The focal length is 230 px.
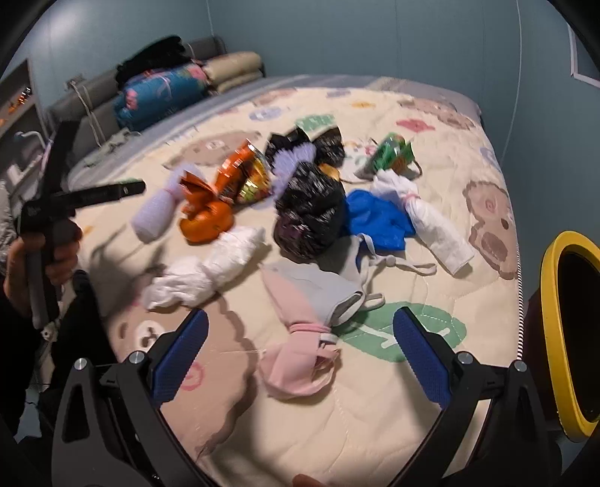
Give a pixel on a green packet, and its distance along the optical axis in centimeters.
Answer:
[390, 153], 26.0 centimeters

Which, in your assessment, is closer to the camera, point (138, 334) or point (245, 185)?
point (138, 334)

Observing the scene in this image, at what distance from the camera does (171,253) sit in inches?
9.88

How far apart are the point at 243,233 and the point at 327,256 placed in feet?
0.30

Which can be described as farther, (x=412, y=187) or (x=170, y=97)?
(x=170, y=97)

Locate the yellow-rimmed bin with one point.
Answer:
[563,330]

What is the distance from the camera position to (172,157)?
19.21 inches

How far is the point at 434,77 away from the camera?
3.449ft

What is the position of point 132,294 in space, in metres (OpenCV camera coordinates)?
(-0.193, 0.059, 0.207)

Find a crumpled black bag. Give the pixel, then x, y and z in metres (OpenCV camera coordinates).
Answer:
[311, 209], at (0.008, -0.026, 0.180)

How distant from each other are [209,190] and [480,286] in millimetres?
313

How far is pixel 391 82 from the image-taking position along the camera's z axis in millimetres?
1043

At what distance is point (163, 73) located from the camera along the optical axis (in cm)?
99.6

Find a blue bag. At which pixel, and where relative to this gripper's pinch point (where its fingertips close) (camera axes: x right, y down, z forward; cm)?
(379,221), offset (7.3, -5.7, 8.1)

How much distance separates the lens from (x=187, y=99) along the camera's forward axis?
1.22 m

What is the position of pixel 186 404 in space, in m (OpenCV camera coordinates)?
(-0.084, 0.117, 0.121)

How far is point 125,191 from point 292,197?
0.19 m

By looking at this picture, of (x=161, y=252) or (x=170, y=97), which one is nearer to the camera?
(x=161, y=252)

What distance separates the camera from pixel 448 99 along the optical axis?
77.8 cm

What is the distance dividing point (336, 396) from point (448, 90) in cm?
166.1

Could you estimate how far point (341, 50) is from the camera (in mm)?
1264
